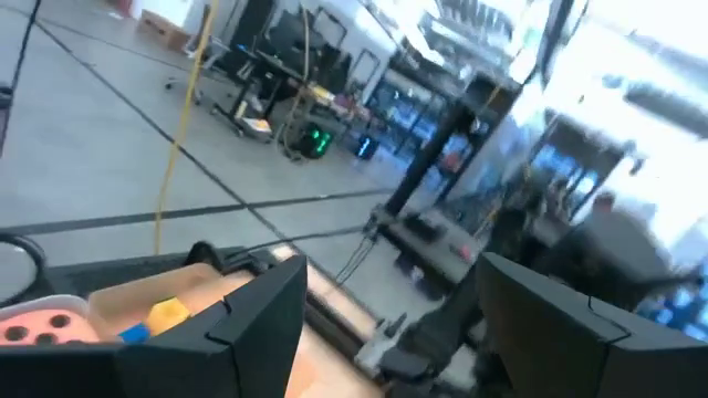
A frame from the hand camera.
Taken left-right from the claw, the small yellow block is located 25 cm left.
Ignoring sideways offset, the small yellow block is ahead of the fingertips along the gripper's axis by 29 cm.
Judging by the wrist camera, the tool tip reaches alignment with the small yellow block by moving down.
